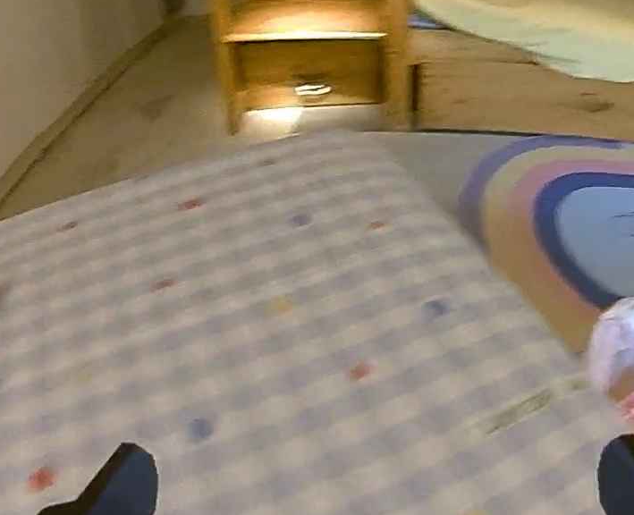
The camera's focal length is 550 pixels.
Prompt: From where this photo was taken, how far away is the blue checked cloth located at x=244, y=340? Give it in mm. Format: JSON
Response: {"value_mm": 329}

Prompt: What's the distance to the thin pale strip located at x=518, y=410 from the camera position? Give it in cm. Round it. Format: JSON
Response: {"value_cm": 27}

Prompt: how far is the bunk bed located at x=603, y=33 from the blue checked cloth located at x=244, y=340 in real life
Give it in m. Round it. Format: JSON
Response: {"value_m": 1.27}

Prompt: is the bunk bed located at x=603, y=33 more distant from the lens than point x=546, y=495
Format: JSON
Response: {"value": true}

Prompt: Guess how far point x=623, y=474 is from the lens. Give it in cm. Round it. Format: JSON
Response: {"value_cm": 9}

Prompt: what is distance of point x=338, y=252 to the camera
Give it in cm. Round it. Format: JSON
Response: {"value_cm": 39}

